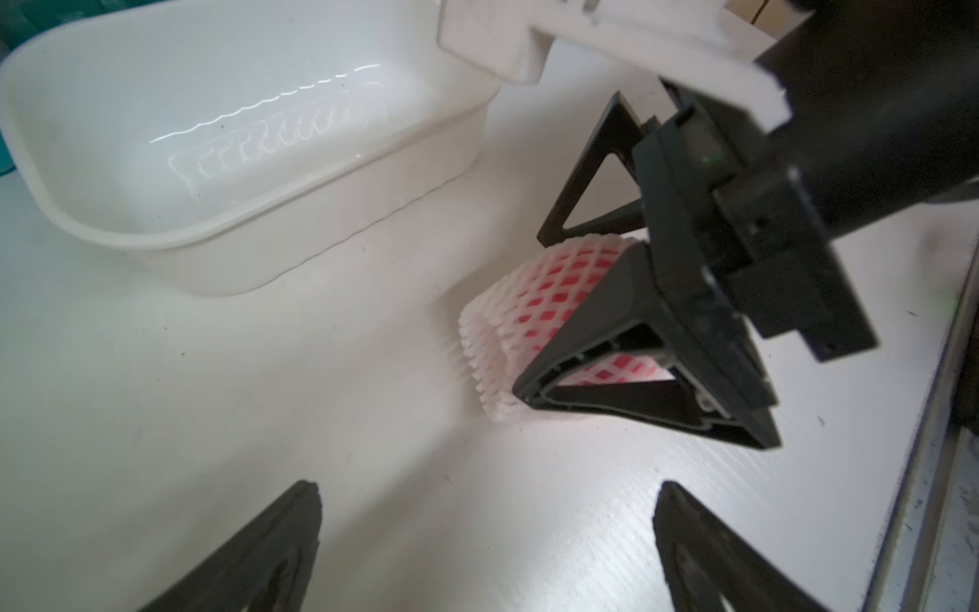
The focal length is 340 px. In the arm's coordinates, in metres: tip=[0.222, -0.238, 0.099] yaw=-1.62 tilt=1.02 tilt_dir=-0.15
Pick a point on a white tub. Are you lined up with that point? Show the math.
White tub: at (219, 132)
Spot straight below the gripper: (462, 508)
Offset right in the image ≈ -0.181 m
Offset up in the image ≈ 0.216 m
Image right, in the arm's axes = (cos(yaw), sin(yaw)) = (cos(-1.62), sin(-1.62)) = (-0.049, -0.999)
Image up, in the arm's axes = (-sin(yaw), cos(yaw)) = (0.999, -0.049)
Move = offset right * image right + offset up * image up = -0.181 * (-0.049, -0.999) + 0.216 * (0.999, -0.049) = (0.225, 0.170) m
Target = tip + move = (0.222, -0.238) + (0.225, 0.170) = (0.447, -0.068) m
Length of the move = sqrt(0.225^2 + 0.170^2) = 0.282 m
Lined up (within 0.02 m)? 0.282 >= 0.02, so no
